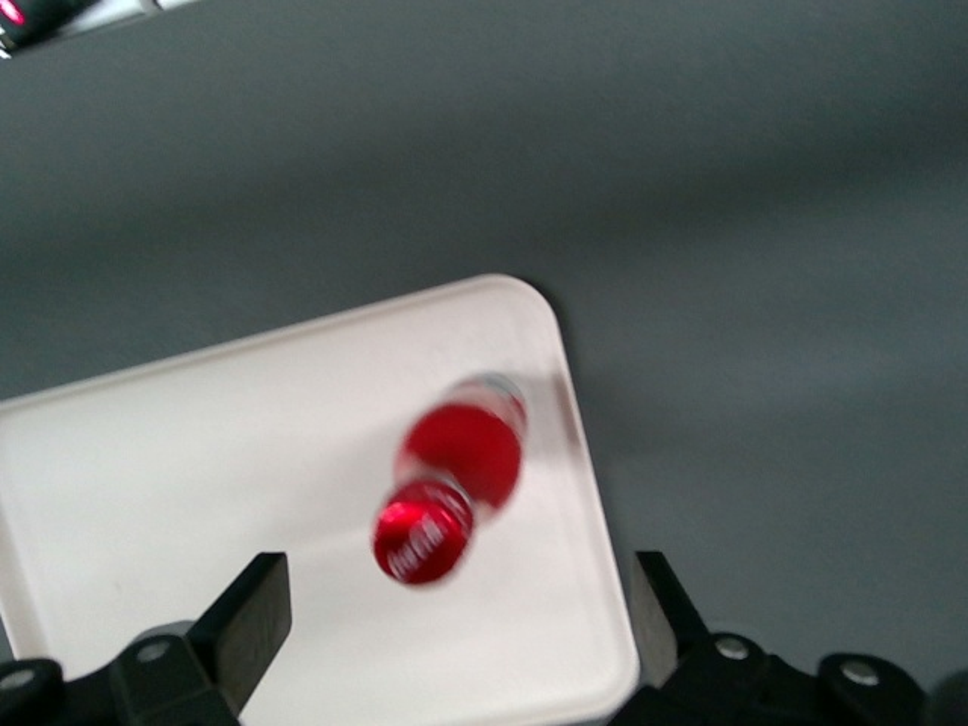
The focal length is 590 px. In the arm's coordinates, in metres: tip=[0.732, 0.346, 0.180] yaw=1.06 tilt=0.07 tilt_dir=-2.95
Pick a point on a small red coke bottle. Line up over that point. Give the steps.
Small red coke bottle: at (412, 540)
Where the gripper would land: (469, 508)
Gap right in the image: about -0.019 m
Gap up in the image: about -0.007 m
Image right, in the arm's axes = (cos(yaw), sin(yaw)) = (cos(1.06), sin(1.06)) = (0.489, 0.872)
Image up, in the arm's axes = (-sin(yaw), cos(yaw)) = (-0.872, 0.489)
Move = gap right * image right + gap up * image up = -0.019 * (0.489, 0.872) + (-0.007) * (-0.872, 0.489) = (-0.003, -0.020) m
Goal = tip + move = (0.732, 0.346) + (-0.003, -0.020) = (0.729, 0.326) m
Length of the move = sqrt((-0.003)^2 + (-0.020)^2) = 0.02022 m
Already lined up (within 0.02 m)? 0.02022 >= 0.02, so no
